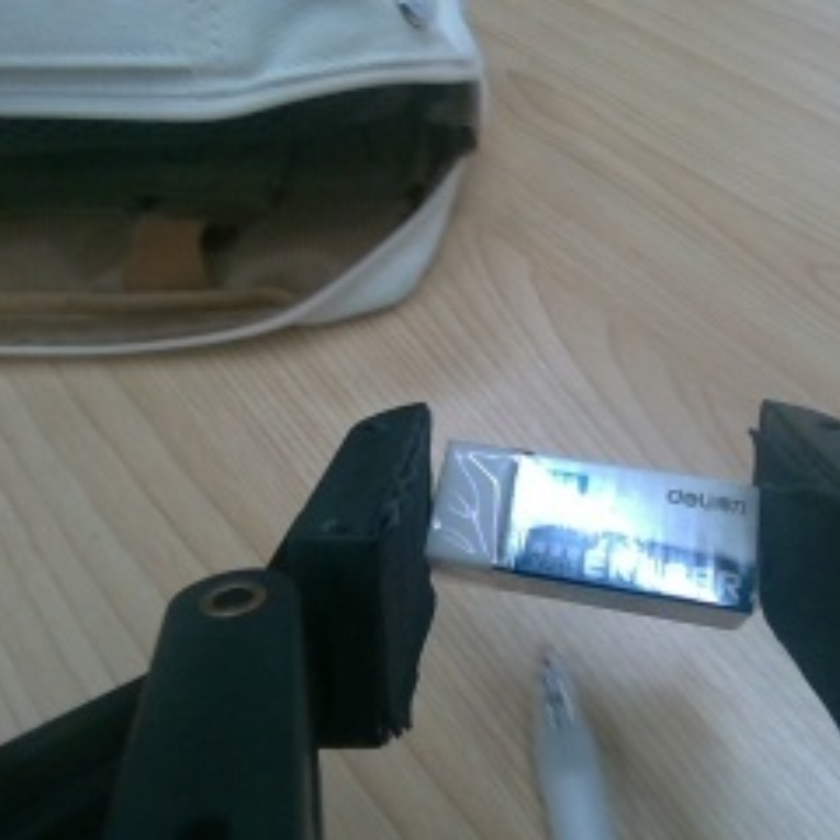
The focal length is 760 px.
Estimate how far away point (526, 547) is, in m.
0.083
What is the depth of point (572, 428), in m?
0.182
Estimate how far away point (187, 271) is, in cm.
20.0
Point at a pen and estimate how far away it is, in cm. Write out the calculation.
Position in the image: (572, 785)
Edge pixels: (537, 753), (592, 743)
Span in the image = √((592 − 537)² + (753 − 743)²) = 56 px
Physical span ≈ 1.0 cm
Depth = focal length × physical span ÷ span in the image = 760 × 1.0 ÷ 56 = 13.6 cm
